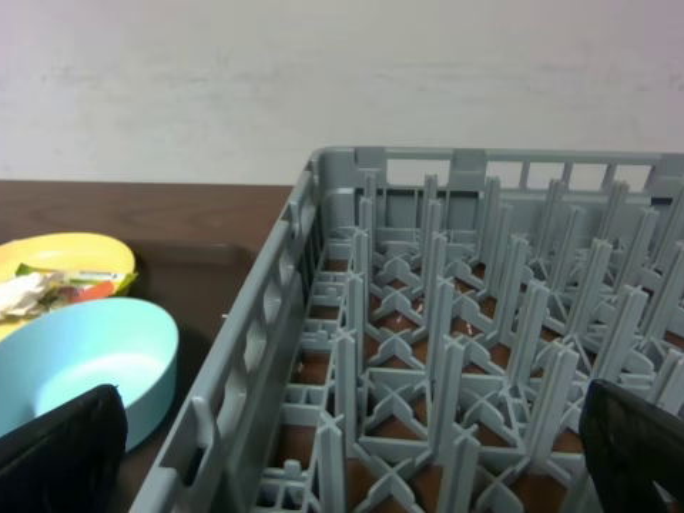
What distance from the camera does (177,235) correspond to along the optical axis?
510 mm

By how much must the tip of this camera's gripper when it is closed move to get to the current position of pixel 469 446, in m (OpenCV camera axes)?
(0.049, 0.039, 0.083)

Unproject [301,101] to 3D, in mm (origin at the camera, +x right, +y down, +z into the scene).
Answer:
(-49, -188, 561)

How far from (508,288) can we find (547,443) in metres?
0.110

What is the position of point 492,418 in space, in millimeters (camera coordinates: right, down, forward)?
(90, 96, 275)

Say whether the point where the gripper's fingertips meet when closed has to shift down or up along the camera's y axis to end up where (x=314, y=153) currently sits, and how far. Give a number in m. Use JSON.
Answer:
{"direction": "up", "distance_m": 0.131}

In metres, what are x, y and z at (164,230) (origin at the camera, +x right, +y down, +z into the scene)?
(-0.200, -0.030, 0.521)

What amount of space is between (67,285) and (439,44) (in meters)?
0.446

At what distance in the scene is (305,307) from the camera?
367mm

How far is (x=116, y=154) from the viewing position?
62.3 centimetres

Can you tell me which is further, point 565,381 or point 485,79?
point 485,79

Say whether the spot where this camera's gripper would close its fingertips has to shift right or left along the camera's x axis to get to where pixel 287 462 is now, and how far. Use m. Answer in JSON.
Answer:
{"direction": "left", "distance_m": 0.029}

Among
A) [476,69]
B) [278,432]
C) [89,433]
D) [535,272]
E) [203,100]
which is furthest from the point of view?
[203,100]

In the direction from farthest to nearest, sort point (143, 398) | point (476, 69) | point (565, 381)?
point (476, 69)
point (143, 398)
point (565, 381)

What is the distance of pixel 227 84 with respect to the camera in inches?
22.08

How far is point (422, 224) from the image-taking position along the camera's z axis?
45.6 cm

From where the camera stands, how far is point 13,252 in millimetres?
443

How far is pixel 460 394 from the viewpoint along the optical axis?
0.289 m

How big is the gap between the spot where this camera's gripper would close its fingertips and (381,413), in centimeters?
19.7

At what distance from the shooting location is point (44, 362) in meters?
0.309

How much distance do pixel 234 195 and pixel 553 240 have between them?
0.382 metres

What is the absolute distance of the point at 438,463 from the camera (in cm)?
26.4

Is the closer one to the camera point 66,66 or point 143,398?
point 143,398

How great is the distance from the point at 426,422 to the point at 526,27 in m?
0.441

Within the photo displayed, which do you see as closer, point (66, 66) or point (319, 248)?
point (319, 248)

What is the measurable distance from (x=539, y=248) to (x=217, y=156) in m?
0.411

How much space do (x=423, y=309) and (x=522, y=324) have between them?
0.085 meters
